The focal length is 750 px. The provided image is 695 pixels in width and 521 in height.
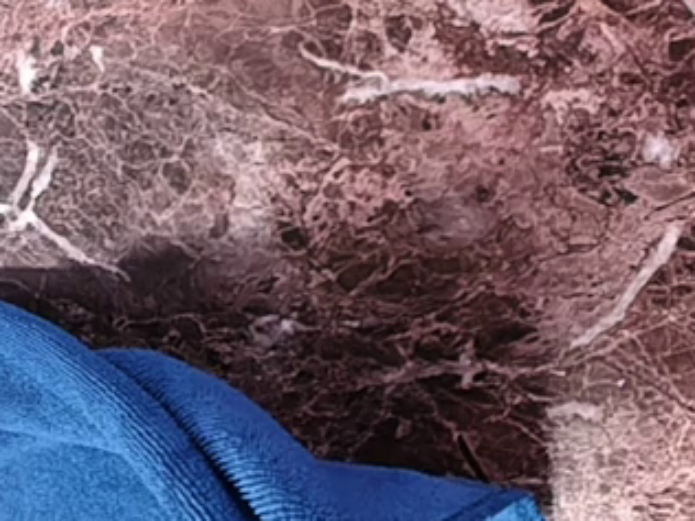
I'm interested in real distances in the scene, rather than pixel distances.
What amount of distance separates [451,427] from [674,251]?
7.7 cm

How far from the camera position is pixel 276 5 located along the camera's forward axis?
0.203m

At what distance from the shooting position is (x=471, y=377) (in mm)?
201

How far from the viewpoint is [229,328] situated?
22.1 cm

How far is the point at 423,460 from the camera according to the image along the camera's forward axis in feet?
0.684

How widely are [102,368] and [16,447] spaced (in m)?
0.083

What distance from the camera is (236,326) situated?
221 millimetres

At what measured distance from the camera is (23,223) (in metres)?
0.241

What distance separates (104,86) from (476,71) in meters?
0.115

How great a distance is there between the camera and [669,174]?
0.178m

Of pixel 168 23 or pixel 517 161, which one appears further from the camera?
pixel 168 23

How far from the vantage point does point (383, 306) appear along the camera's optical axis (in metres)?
0.206

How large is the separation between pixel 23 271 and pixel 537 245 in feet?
0.556

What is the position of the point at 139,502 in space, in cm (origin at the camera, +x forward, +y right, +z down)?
(23.5, -6.9, 8.0)

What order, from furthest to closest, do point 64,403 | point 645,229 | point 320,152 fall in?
point 64,403 → point 320,152 → point 645,229

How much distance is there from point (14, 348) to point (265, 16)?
133 millimetres

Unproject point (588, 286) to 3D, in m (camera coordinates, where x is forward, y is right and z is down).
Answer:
(0.188, 0.062, 0.007)

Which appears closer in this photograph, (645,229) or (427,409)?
(645,229)

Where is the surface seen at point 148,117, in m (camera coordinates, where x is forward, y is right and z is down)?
(0.220, -0.060, -0.043)

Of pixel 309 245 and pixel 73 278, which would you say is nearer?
pixel 309 245

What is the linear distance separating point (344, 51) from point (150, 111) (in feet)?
0.207

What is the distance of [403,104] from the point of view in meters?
0.196

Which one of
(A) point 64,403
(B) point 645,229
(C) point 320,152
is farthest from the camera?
(A) point 64,403
